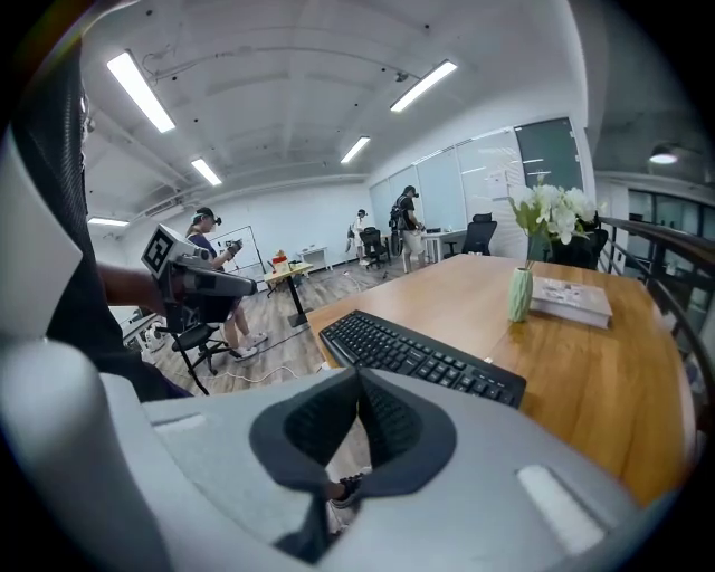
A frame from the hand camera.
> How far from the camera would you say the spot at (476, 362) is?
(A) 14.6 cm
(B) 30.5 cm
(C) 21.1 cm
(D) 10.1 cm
(C) 21.1 cm
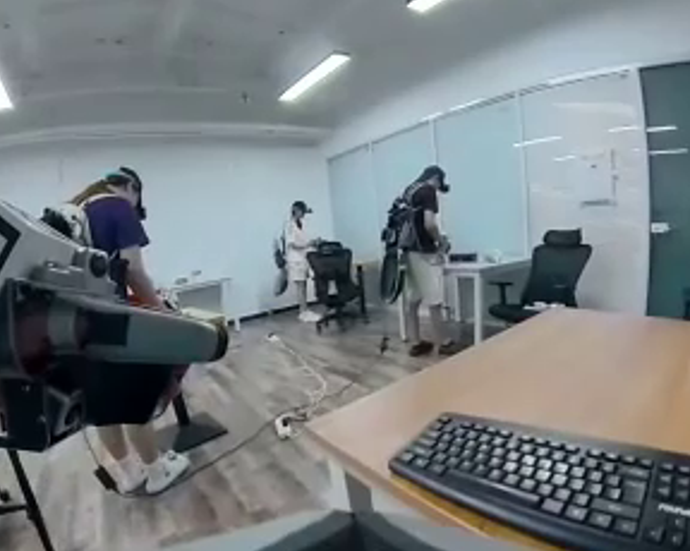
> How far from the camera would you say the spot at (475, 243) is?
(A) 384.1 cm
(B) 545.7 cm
(A) 384.1 cm
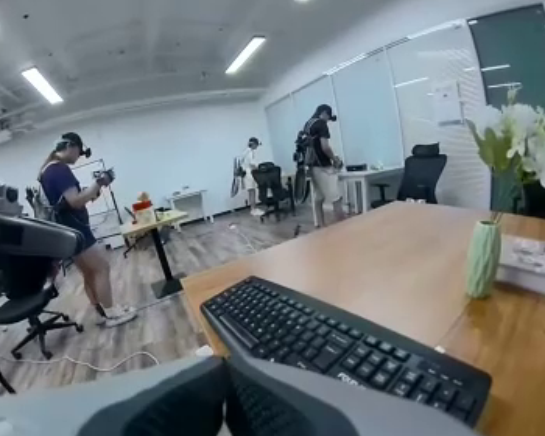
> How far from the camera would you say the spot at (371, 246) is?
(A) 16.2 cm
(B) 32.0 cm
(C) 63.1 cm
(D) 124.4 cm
(C) 63.1 cm
